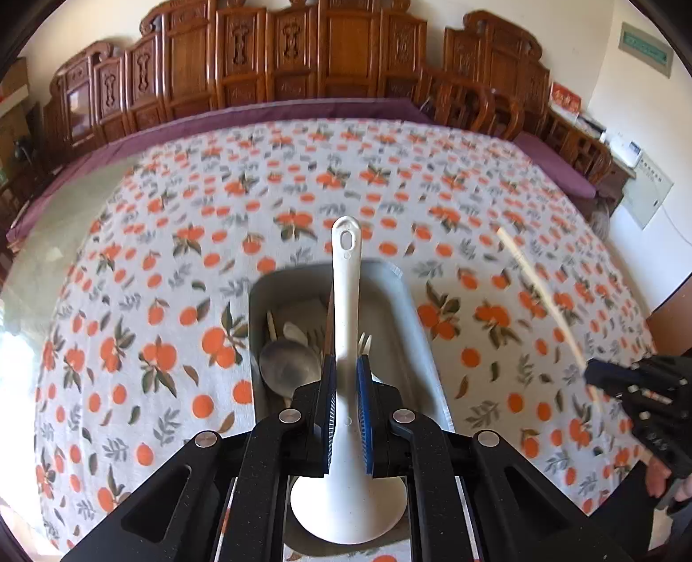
1. Find the distance between pixel (316, 169) and the camera. (Unit: inches) A rough figure will do.
16 in
2. Range to pixel (183, 160)? (Unit: inches) A rough figure will do.
17 in
3. How far is pixel (333, 512) from me, looking through this camera? (Unit: inches) A rough figure will do.
3 in
4. in the picture how much farther away pixel (260, 240) is than pixel (236, 421)
(Unit: inches) A rough figure will do.
5 in
5. What's the camera depth reading for pixel (504, 416)? (Unit: inches) A rough figure will do.
8 in
6. How far from the camera would you say pixel (454, 214) is? (Unit: inches) A rough figure will do.
14 in
